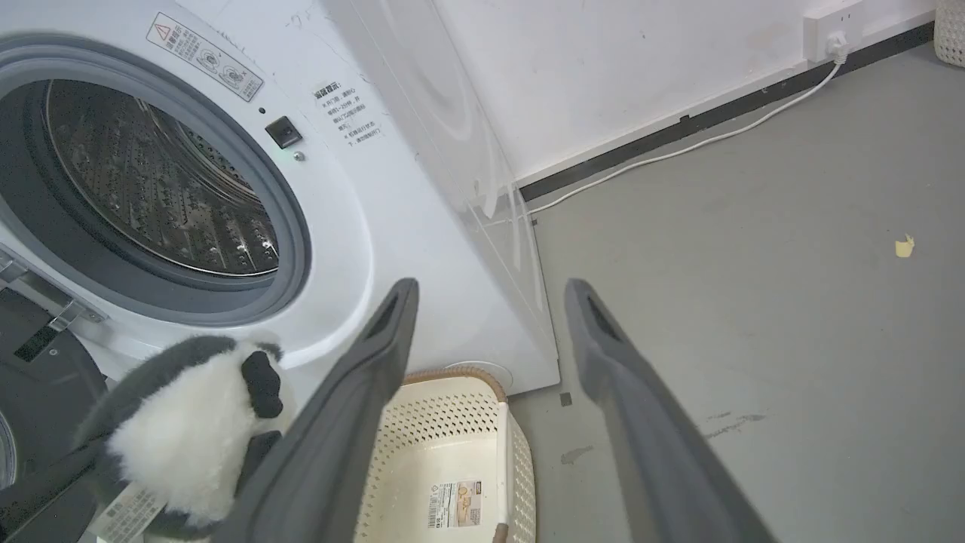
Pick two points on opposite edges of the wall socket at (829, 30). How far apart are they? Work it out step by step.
Actual span ≈ 11.2 cm
Edge pixels: (803, 32), (862, 29)
Span in the image = √((862 − 803)² + (32 − 29)²) = 59 px
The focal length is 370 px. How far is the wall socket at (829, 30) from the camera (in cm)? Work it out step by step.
Distance from the camera = focal length × actual span ÷ span in the image = 370 × 11.2 ÷ 59 = 70.2 cm
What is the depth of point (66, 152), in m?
0.425
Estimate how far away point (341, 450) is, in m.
0.062
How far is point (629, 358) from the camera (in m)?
0.083
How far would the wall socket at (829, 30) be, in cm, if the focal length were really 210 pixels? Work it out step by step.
Distance from the camera = focal length × actual span ÷ span in the image = 210 × 11.2 ÷ 59 = 39.9 cm
